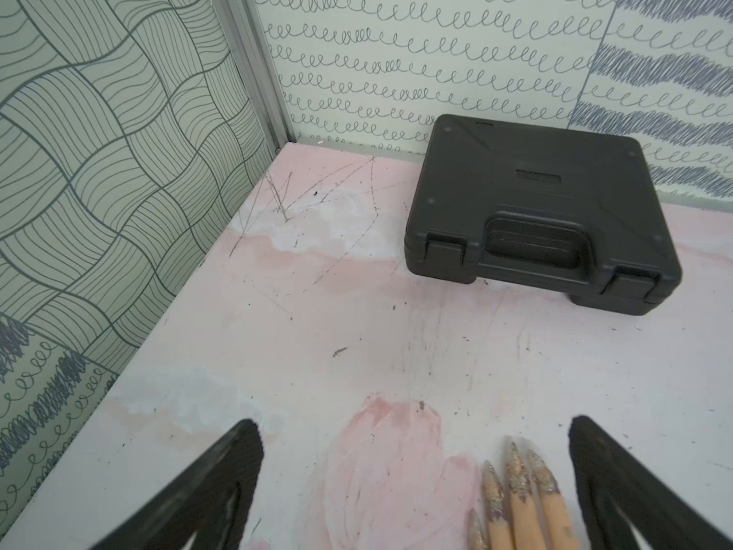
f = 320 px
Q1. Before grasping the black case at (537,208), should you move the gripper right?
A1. yes

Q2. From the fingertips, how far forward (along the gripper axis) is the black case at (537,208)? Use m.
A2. 0.218 meters.

